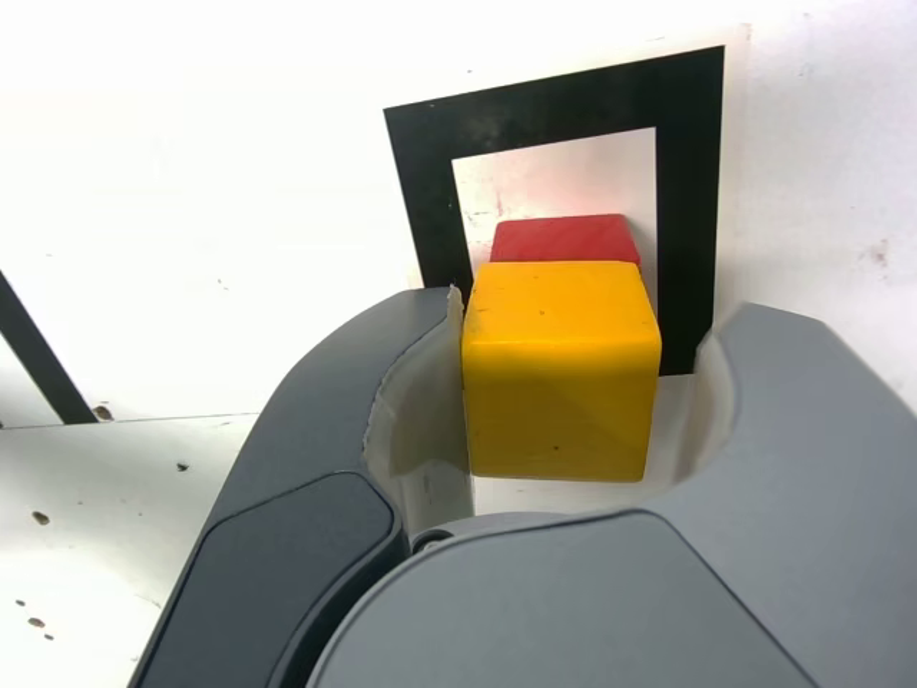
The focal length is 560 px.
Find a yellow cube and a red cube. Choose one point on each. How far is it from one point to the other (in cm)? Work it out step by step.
Yellow cube: at (559, 370), depth ≈ 11.9 cm
Red cube: at (565, 237), depth ≈ 16.8 cm
Difference across the image ≈ 3.9 cm
Depth difference = 16.8 − 11.9 = 4.9 cm
Distance = √(difference across the image² + depth difference²) = √(3.9² + 4.9²) = 6.3 cm
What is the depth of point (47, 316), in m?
0.231
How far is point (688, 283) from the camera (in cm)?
18.6
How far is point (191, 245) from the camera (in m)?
0.204
